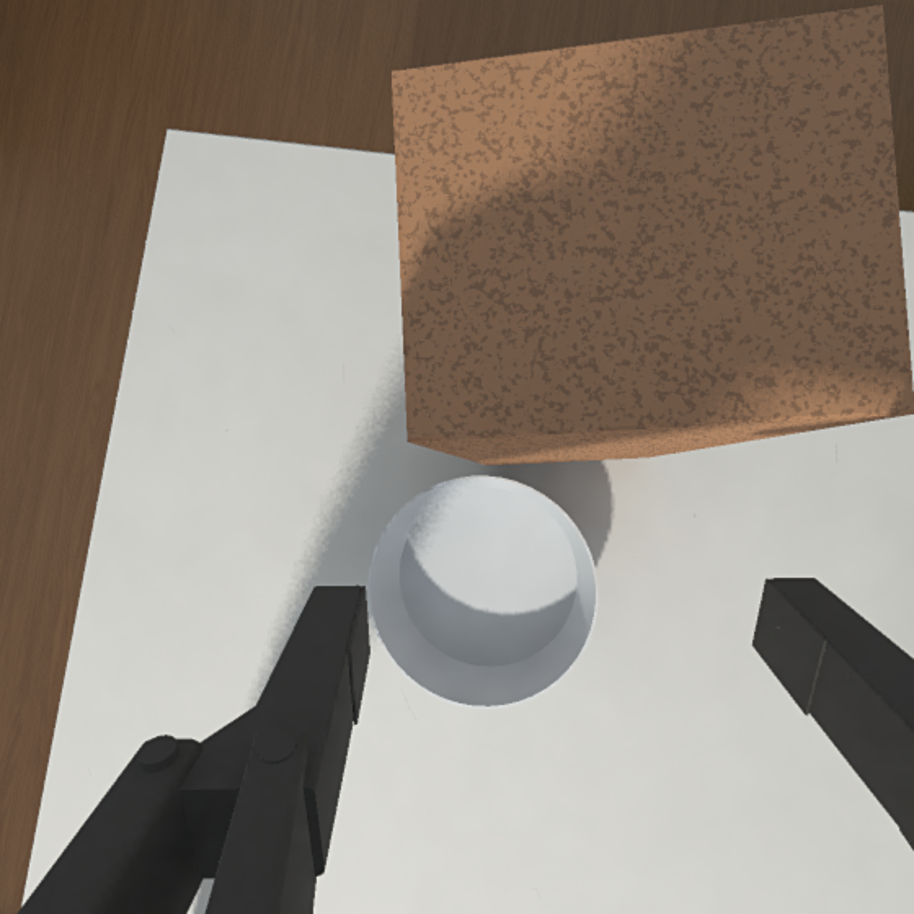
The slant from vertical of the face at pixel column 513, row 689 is 6°.
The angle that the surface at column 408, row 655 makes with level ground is 84°.
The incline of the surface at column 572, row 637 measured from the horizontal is 83°.
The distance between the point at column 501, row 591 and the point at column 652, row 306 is 28 cm.
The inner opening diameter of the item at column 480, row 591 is 13 cm.
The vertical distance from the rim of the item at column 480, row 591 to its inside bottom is 5 cm.
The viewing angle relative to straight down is 7°.
